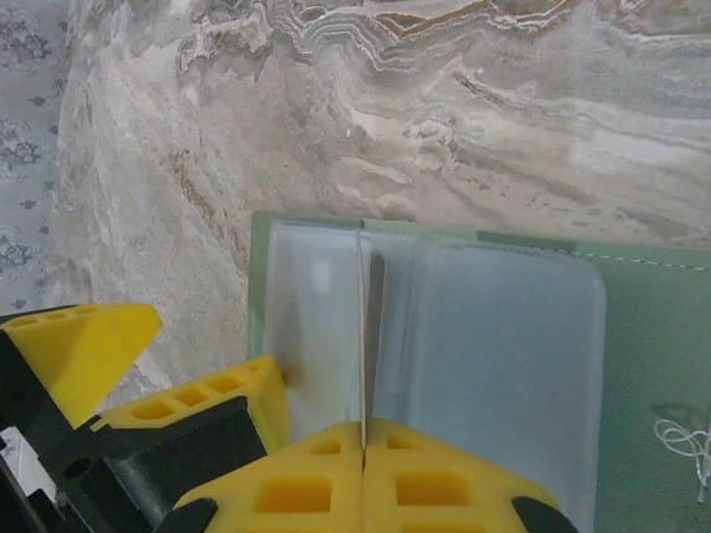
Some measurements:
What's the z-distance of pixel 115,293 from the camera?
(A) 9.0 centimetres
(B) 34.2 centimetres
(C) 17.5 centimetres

B

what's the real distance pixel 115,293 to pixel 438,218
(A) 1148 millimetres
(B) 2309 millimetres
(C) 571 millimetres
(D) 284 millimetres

D

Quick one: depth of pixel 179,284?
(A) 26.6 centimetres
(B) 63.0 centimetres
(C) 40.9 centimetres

A

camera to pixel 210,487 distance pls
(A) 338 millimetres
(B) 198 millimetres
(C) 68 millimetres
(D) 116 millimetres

C

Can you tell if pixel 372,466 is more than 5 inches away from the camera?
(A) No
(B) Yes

A

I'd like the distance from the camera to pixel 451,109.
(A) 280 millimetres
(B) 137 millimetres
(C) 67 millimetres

B

